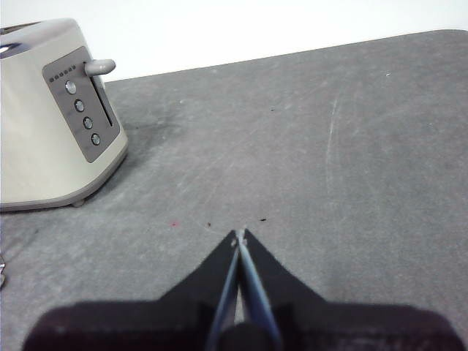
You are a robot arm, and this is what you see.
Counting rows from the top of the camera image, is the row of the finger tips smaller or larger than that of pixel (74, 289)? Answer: smaller
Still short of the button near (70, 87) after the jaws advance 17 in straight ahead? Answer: no
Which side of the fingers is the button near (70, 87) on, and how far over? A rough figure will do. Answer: 7 in left
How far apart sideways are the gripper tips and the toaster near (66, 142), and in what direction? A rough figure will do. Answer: 7 in left
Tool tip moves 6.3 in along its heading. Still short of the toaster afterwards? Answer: yes
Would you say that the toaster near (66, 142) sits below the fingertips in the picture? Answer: no
